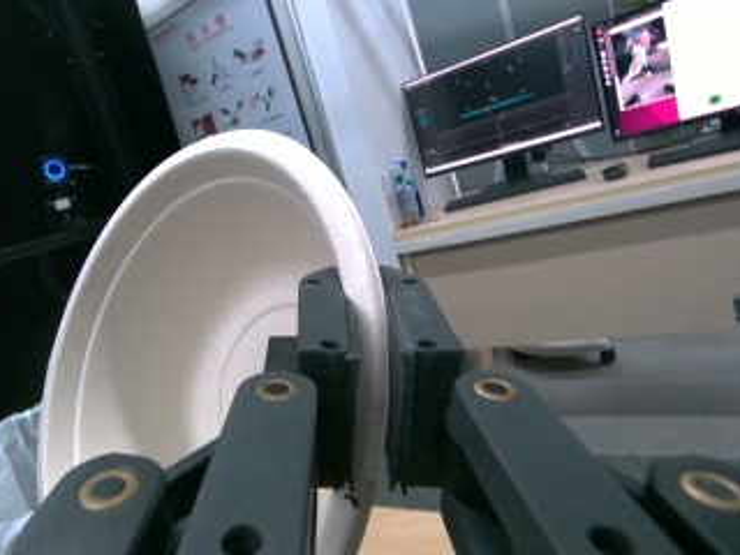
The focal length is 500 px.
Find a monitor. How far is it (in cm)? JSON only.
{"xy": [505, 102], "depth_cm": 166.8}
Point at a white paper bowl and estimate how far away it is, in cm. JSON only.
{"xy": [156, 324], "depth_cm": 20.3}
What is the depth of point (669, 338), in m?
1.891
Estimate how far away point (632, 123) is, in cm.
151.4
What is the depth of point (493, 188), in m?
1.755
